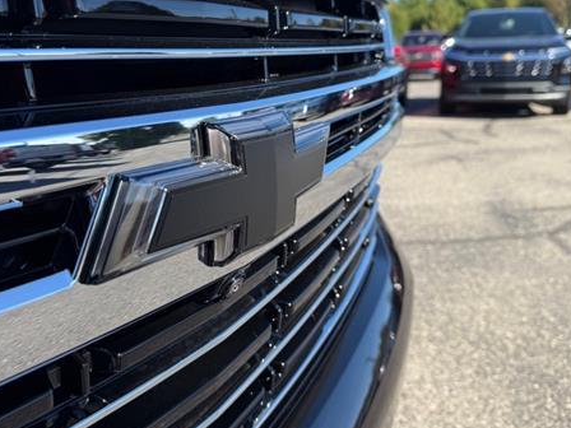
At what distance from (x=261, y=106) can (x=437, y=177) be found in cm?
519

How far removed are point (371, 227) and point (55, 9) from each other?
57.8 inches

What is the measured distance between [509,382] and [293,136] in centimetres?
184

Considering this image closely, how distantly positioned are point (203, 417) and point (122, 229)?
0.43 metres

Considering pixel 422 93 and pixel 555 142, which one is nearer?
pixel 555 142

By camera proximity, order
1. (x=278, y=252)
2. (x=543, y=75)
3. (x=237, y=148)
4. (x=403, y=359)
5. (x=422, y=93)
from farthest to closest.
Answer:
(x=422, y=93) > (x=543, y=75) > (x=403, y=359) > (x=278, y=252) > (x=237, y=148)

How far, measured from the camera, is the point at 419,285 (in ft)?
11.3

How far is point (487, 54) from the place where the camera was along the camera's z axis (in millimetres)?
9328

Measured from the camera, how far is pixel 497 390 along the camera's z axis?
249 cm

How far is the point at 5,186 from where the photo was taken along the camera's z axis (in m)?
0.68

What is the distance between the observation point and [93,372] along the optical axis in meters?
0.88

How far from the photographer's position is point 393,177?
239 inches

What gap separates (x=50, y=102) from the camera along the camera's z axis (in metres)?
0.80

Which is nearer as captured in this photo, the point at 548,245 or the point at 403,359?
the point at 403,359

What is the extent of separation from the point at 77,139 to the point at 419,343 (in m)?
2.35

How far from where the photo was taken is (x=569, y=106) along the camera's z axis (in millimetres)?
9735

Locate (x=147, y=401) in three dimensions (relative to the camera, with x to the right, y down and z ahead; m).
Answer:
(-0.21, 0.28, 1.01)

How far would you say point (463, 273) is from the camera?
3627 millimetres

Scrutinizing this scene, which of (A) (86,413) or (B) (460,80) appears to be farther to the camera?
(B) (460,80)

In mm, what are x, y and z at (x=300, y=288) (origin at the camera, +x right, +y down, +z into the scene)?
(30, 155, 1406)

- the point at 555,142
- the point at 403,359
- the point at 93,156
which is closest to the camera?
the point at 93,156

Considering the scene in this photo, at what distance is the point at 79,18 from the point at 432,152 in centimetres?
682

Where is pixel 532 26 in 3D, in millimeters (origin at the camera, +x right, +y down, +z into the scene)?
(3683, -2813, 10018)
